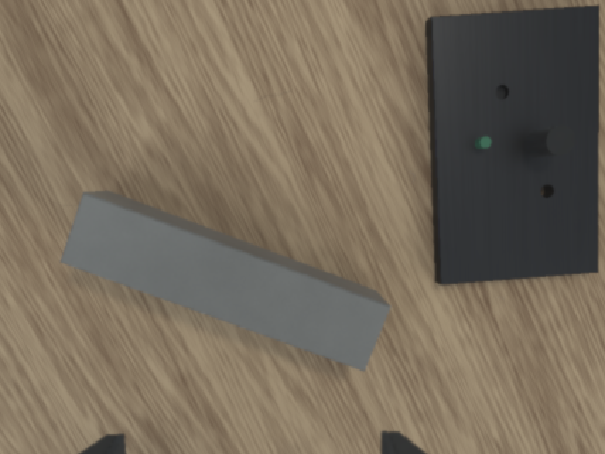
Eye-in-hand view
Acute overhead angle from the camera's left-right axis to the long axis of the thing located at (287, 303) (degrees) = 21
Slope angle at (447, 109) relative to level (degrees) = 0
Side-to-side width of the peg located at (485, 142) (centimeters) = 0.5
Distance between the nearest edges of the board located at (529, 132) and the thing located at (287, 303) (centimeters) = 3.1
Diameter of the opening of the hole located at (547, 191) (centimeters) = 0.7
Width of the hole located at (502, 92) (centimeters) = 0.7
